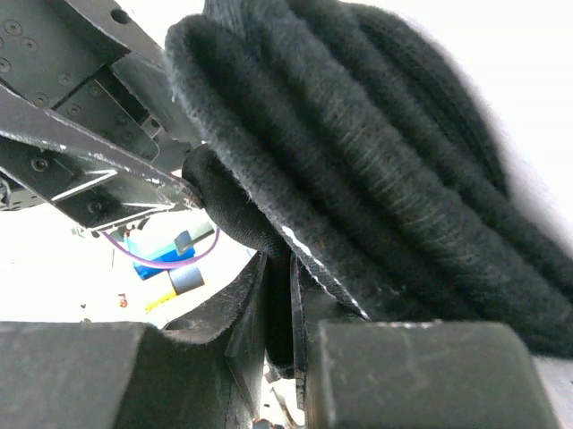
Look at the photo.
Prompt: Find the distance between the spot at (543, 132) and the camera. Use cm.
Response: Around 4.4 cm

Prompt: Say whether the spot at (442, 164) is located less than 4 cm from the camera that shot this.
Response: No

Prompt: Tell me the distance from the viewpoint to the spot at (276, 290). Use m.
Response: Around 0.142 m

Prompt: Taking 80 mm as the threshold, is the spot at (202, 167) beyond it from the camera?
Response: Yes

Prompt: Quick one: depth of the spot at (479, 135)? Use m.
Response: Around 0.052 m

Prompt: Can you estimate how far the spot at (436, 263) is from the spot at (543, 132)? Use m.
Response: Around 0.027 m

